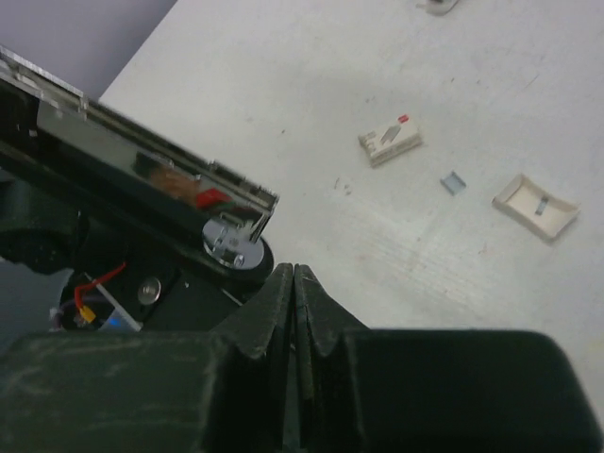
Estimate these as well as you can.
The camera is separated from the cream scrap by 30 cm.
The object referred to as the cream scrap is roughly 5 cm long.
